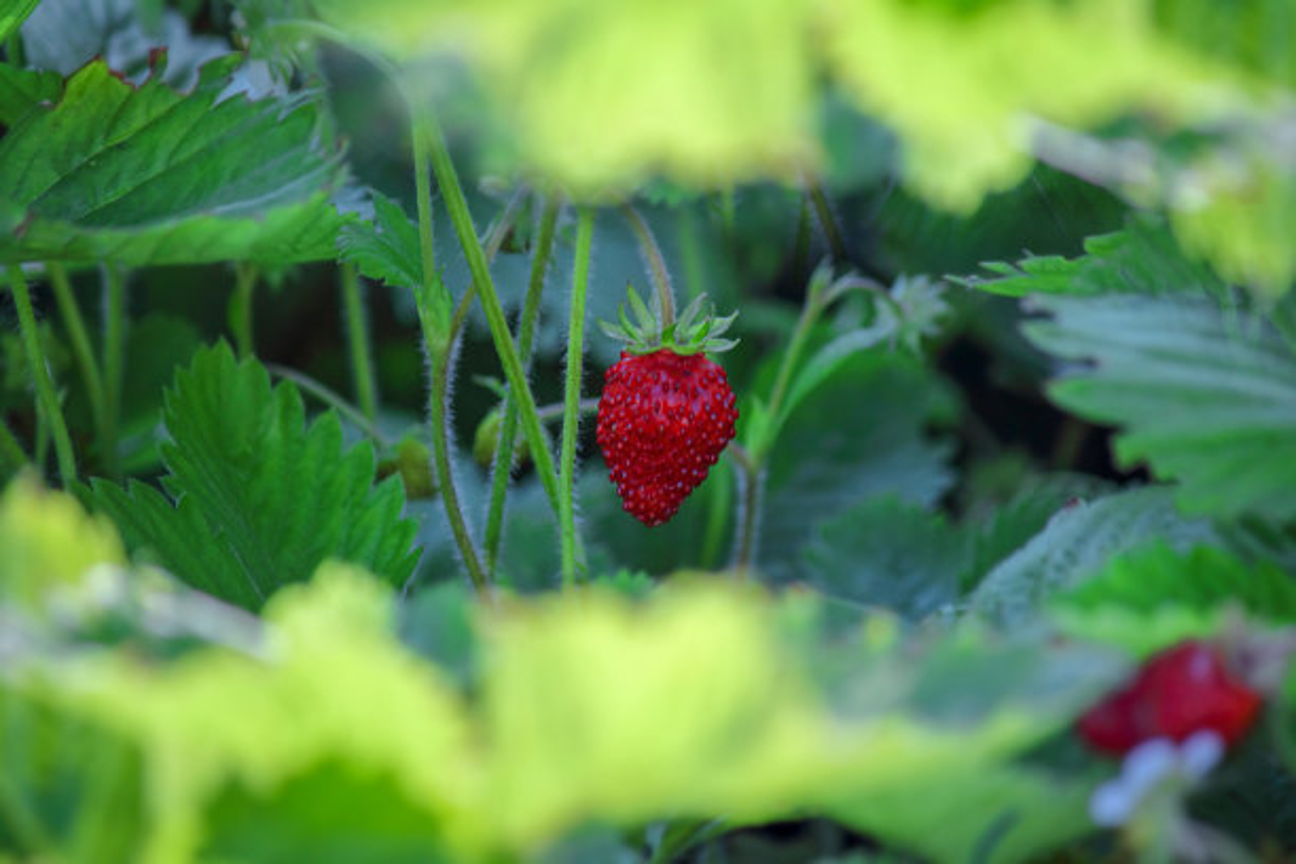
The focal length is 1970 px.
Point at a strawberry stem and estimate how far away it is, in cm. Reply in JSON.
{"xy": [572, 394], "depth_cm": 19.7}
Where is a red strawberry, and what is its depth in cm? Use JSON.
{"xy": [663, 407], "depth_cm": 20.6}
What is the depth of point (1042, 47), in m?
0.14
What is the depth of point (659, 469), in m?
0.21
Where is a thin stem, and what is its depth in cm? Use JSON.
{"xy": [492, 303], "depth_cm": 19.3}
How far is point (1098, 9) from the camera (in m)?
0.14
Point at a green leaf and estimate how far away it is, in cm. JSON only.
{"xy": [259, 488], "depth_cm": 20.5}
